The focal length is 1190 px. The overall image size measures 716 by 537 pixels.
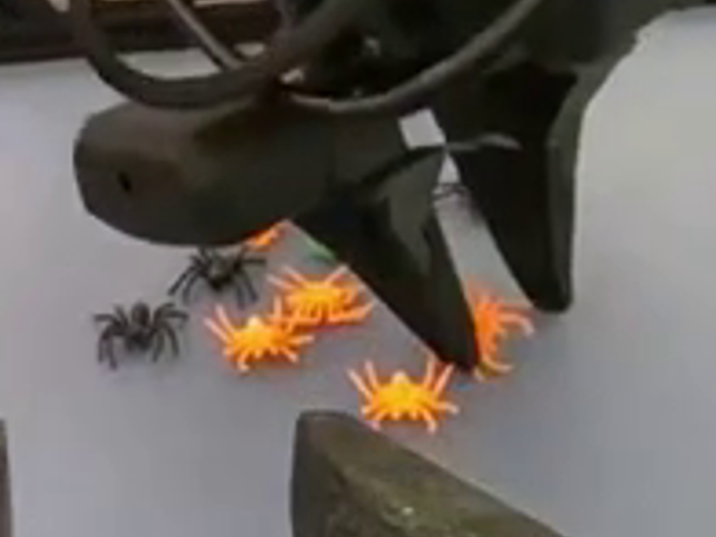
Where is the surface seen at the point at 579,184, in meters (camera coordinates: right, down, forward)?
(0.070, -0.028, 0.430)

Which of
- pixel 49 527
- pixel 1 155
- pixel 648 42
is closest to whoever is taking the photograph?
pixel 49 527

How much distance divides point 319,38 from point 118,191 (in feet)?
0.184

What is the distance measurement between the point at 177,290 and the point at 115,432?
0.067 metres

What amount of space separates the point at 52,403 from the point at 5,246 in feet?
0.290

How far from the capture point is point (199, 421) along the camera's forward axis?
13.07 inches

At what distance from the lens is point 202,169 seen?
0.871 feet

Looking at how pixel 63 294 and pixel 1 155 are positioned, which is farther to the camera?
pixel 1 155

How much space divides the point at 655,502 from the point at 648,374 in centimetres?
4.8

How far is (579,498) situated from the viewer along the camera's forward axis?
312 millimetres

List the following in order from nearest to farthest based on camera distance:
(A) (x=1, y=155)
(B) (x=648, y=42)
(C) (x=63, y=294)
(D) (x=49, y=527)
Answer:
(D) (x=49, y=527), (C) (x=63, y=294), (A) (x=1, y=155), (B) (x=648, y=42)

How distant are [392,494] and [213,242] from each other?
0.624 feet

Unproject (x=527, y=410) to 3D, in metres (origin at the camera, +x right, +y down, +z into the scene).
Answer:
(0.042, 0.038, 0.338)

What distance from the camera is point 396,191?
31.3 cm

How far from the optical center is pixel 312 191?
0.280 m

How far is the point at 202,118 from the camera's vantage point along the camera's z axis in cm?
27.1

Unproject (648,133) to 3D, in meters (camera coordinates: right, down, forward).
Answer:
(0.097, -0.047, 0.457)

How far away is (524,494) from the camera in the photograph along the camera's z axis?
1.025ft

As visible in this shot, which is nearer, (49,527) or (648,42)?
(49,527)

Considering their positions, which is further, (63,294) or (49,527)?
(63,294)

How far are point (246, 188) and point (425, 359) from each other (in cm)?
10.5

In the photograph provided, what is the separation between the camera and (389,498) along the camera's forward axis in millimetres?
88

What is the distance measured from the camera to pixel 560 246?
13.83 inches
